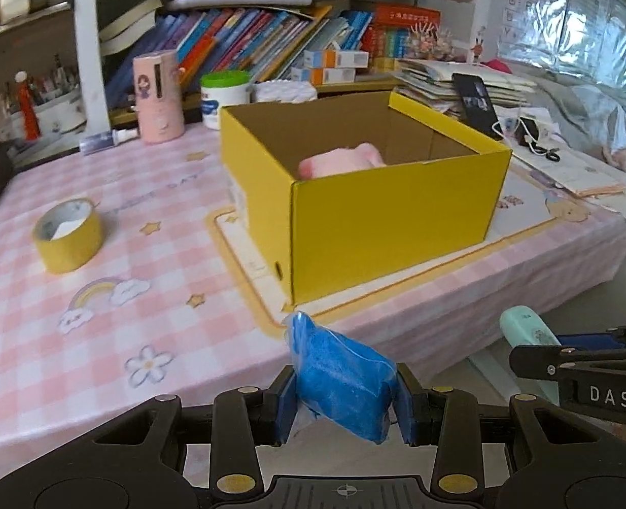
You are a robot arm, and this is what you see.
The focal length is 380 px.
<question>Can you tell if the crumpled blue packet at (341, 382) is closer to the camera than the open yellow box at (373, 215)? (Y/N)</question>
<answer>Y</answer>
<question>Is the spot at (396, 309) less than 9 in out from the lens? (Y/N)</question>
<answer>N</answer>
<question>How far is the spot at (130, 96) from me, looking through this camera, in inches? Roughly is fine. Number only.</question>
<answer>27</answer>
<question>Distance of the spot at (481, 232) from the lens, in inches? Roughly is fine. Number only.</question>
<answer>16</answer>
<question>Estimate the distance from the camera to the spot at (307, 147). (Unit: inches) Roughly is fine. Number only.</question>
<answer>19</answer>
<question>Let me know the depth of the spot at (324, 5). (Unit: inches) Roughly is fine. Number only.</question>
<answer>32</answer>
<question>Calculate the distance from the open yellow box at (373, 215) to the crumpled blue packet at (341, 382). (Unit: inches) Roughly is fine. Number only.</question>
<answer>8</answer>
